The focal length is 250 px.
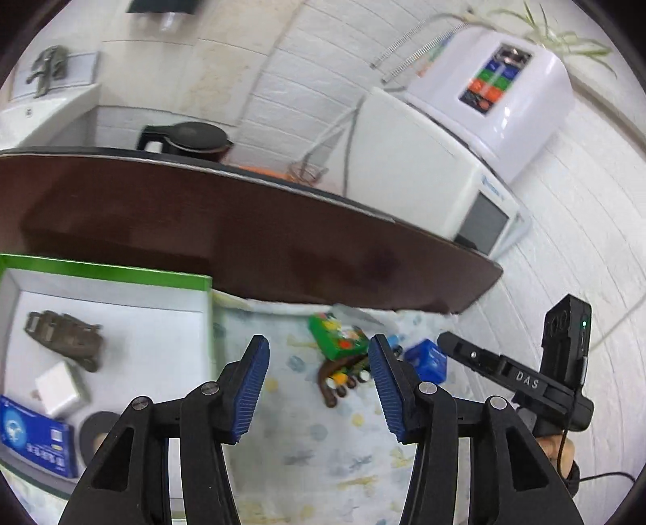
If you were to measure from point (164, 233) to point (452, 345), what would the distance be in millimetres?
304

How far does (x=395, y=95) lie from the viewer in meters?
0.45

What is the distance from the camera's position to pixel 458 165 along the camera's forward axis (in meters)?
0.29

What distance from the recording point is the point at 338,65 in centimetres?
46.1

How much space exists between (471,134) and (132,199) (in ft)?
1.41

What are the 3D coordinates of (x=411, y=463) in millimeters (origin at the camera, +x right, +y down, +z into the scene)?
(115, 241, 236)

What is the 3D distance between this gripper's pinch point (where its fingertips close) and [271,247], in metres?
0.11

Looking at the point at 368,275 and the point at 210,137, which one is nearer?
the point at 368,275

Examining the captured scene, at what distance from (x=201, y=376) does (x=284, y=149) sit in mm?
630

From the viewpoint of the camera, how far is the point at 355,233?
21.9 cm

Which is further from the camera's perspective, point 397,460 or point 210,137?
point 210,137

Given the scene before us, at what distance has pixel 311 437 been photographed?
21.6 centimetres

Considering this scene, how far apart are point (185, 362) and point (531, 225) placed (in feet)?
1.98

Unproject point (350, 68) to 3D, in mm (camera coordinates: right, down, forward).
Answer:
(74, -532, 472)

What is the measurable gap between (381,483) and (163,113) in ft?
2.74

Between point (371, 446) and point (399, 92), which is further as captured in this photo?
point (399, 92)

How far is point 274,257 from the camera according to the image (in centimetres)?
22.1

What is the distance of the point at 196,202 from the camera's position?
156 millimetres

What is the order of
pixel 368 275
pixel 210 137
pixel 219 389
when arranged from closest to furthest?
1. pixel 219 389
2. pixel 368 275
3. pixel 210 137

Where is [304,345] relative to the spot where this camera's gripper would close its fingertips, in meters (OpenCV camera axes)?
(-0.020, 0.047, 0.153)

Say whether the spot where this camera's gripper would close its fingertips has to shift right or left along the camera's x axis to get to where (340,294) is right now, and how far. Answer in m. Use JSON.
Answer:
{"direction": "right", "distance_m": 0.023}

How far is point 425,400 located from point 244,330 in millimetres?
225

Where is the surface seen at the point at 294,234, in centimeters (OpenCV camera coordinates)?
(-2.2, -3.4, 20.4)

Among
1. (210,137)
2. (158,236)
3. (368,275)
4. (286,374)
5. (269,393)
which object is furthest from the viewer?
(210,137)

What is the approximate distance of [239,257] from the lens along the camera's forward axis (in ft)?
0.69

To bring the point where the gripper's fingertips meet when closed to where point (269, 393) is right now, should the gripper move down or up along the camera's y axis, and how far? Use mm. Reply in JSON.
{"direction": "down", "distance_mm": 85}

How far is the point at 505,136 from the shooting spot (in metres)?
0.25
